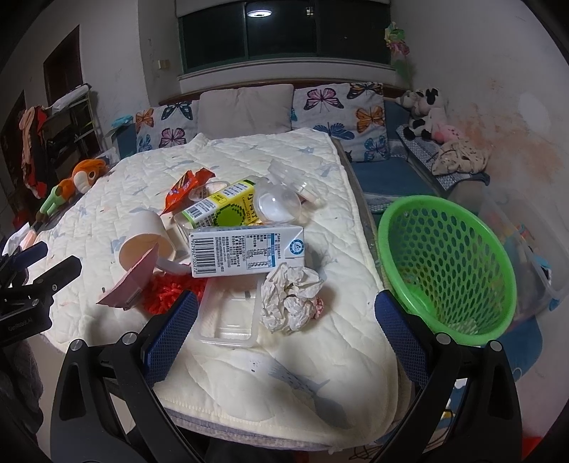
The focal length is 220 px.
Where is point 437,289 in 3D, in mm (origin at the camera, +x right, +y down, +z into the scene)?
(342, 133, 399)

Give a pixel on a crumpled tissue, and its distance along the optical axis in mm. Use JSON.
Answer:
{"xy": [291, 299], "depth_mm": 181}

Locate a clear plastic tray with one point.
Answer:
[230,321]

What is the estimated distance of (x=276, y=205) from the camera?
274mm

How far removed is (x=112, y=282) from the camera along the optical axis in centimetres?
23.8

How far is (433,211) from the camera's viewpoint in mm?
338

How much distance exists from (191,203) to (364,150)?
109.4cm

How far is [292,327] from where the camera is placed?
17.4cm

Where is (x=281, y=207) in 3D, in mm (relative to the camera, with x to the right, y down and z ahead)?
(-6, -28, 274)

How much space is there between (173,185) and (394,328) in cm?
48.2

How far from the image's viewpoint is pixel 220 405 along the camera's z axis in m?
0.138

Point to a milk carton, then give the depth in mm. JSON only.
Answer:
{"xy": [245, 253], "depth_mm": 194}

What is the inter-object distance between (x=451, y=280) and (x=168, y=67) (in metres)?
2.348

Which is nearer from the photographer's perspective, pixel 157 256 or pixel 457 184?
pixel 157 256

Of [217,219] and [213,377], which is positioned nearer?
[213,377]

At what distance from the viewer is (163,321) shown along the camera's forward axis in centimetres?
7.6

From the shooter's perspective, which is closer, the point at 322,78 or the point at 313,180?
the point at 313,180

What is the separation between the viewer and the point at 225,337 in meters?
0.190

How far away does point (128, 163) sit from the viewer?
1.987 ft

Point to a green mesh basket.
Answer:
(448, 271)

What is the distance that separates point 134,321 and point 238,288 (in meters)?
0.138
